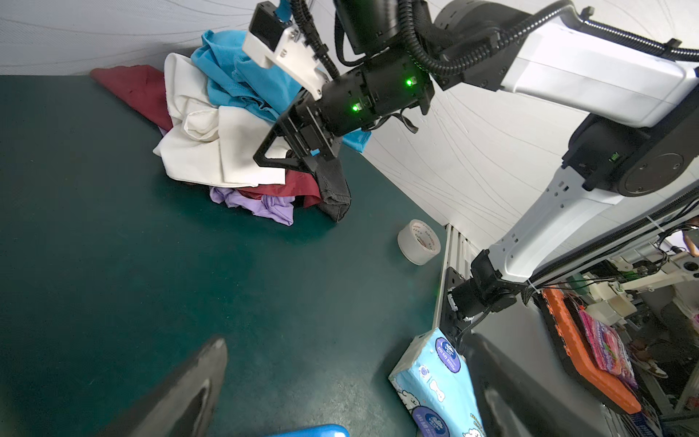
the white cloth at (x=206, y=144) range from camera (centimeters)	35.2
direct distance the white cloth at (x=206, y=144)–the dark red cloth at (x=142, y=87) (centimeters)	19.5
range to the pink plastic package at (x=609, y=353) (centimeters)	72.1
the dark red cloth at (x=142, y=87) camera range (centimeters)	41.7
